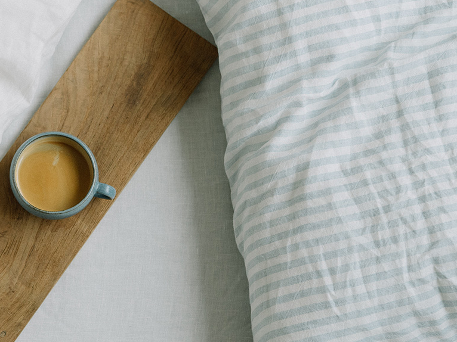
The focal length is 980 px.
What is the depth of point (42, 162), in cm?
104.4
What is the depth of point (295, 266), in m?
0.981
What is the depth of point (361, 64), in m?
1.017
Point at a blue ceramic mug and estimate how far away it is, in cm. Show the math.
Position in the image: (56, 176)
Edge pixels: (10, 162), (115, 193)
Apparent size = √((115 − 10)² + (193 − 162)²) = 109 px
Actual size ≈ 11.6 cm
Distance = focal length × actual size ÷ apparent size = 980 × 11.6 ÷ 109 = 104.3 cm
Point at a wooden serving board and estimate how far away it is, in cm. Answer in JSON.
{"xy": [27, 243], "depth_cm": 104.8}
